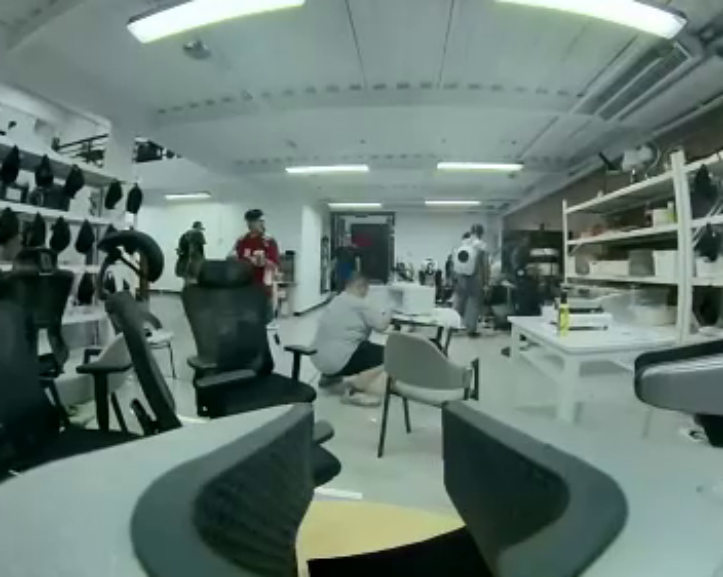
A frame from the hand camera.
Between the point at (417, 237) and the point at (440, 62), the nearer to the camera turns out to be the point at (440, 62).
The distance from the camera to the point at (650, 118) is 2.12 m.
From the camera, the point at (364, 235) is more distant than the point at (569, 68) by 2.95 m.
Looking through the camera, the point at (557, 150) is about 3.83 m away.
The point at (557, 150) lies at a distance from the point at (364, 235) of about 3.28 m.
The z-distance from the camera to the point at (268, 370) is 1.85 m.
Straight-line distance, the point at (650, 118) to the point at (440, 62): 2.27 m.
